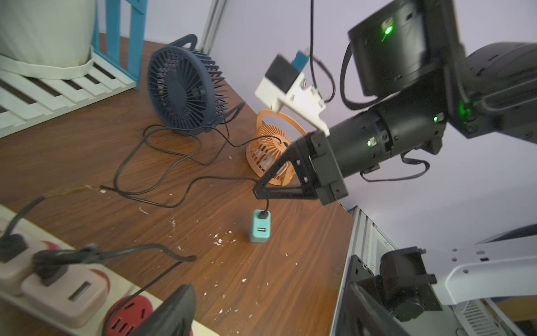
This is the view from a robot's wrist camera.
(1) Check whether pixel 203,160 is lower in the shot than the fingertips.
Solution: No
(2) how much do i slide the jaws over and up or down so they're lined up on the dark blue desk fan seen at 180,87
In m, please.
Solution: Left 0.149 m, up 0.076 m
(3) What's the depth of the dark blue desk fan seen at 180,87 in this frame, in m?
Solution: 0.318 m
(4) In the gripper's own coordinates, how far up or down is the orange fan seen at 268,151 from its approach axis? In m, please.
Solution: Down 0.040 m
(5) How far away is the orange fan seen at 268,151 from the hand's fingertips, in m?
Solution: 0.324 m
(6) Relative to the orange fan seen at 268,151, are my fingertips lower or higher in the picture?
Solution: Lower
